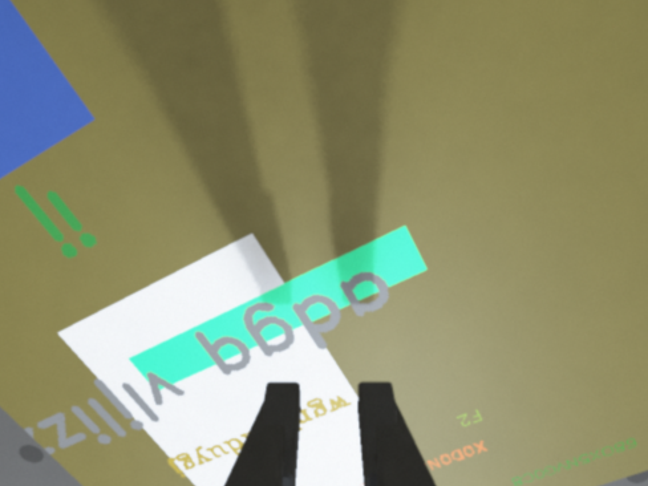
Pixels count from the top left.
> What depth does the camera see pixel (199, 420) at?
0.114 meters
> In the actual world, pixel (104, 197) is how far from pixel (199, 420)?
0.060 meters
> depth of pixel (446, 287)
0.099 meters
> What depth does the camera see the box located at (324, 233) at?
0.094 meters
> is pixel (489, 477) closer than 0.059 meters to the camera
(Y/N)
N
> Please determine how far apart pixel (85, 337) and the box located at (324, 233) are.
0.061 meters
